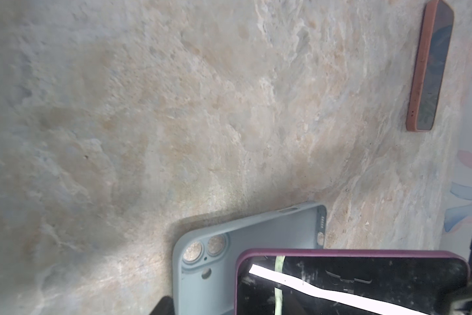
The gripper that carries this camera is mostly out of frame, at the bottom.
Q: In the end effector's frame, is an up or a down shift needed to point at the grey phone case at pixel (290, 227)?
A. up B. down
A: B.
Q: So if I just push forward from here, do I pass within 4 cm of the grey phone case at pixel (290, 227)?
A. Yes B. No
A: B.
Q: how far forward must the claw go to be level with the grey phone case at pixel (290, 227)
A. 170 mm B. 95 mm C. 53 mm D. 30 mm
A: B.
